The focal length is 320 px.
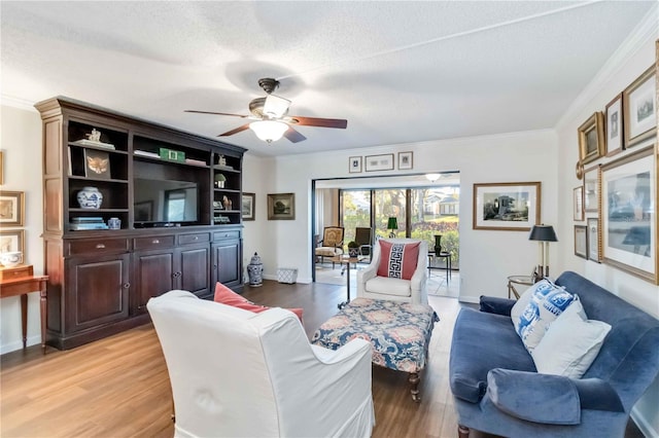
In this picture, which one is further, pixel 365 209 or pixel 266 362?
pixel 365 209

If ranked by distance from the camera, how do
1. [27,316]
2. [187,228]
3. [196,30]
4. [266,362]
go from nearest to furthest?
[266,362] < [196,30] < [27,316] < [187,228]

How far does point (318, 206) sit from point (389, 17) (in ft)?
23.6

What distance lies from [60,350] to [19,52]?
8.52ft

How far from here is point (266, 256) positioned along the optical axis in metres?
6.34

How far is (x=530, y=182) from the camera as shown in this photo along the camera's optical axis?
436 cm

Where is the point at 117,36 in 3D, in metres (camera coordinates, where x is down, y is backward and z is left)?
(-1.14, -1.99, 1.32)

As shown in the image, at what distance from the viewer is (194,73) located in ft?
8.24

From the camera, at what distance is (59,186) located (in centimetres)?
312

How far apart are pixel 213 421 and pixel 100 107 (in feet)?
10.9

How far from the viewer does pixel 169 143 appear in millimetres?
4398

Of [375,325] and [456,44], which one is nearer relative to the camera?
[456,44]

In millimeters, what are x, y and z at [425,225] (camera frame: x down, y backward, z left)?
(169, -8078, -2434)

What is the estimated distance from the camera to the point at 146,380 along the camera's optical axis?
99.2 inches

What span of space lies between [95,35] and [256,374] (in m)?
2.23

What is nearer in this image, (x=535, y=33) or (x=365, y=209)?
(x=535, y=33)

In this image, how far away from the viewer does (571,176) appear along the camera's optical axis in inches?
139

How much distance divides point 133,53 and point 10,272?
234cm

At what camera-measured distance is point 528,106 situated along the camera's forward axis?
332 centimetres

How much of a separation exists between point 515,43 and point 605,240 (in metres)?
1.64

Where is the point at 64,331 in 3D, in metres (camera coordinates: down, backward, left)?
(1.08, -3.07, 2.54)

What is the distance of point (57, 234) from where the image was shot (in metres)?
3.09

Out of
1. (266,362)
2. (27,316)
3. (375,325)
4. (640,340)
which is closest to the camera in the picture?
(266,362)
